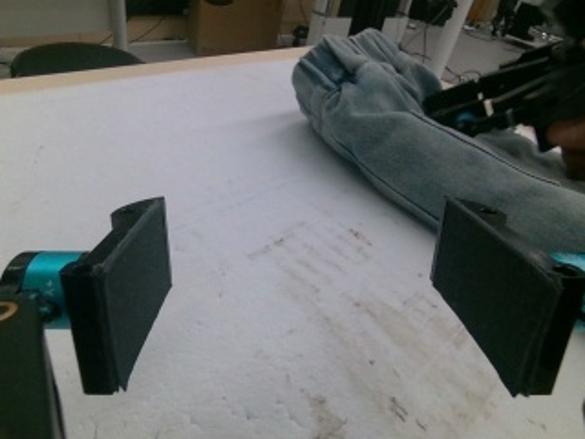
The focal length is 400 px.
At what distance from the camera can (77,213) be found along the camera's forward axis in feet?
0.69

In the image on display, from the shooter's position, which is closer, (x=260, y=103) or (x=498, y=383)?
(x=498, y=383)

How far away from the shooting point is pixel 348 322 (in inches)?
7.43

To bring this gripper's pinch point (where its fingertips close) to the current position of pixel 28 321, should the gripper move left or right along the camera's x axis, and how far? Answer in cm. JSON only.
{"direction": "left", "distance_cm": 4.3}

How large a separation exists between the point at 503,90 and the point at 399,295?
20.5 centimetres

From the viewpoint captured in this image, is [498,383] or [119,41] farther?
[119,41]

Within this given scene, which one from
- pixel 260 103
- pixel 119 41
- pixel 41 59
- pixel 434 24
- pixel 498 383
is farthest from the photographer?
pixel 434 24

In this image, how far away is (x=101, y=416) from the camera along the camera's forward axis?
13.4 cm

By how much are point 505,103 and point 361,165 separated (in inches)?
3.92

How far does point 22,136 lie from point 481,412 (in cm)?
30.7

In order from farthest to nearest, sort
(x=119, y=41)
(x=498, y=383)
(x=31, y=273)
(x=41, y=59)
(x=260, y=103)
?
1. (x=119, y=41)
2. (x=41, y=59)
3. (x=260, y=103)
4. (x=498, y=383)
5. (x=31, y=273)

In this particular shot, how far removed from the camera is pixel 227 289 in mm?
189

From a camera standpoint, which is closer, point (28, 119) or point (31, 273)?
point (31, 273)

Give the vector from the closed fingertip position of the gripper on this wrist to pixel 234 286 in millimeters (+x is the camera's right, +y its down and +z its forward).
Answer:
(-30, 25, 78)

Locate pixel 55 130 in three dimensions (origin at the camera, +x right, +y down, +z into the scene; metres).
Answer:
(-0.166, -0.062, 0.268)

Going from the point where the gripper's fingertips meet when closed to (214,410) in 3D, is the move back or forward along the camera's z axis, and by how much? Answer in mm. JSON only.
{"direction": "forward", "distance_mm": 30}

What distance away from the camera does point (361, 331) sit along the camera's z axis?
0.609 ft

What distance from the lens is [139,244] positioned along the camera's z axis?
0.08m

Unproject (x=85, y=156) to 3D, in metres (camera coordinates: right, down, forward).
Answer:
(-0.136, -0.041, 0.251)

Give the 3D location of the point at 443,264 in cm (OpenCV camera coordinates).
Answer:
(3.9, 1.2, 10.6)

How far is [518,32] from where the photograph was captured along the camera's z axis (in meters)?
3.47

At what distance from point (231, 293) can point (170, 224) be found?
5.8cm

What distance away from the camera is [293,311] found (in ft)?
0.61

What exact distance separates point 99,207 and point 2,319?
6.73 inches

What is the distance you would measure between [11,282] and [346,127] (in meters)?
0.23

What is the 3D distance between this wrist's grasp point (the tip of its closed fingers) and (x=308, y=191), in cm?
15.8

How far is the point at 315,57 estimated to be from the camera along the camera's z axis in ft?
0.92
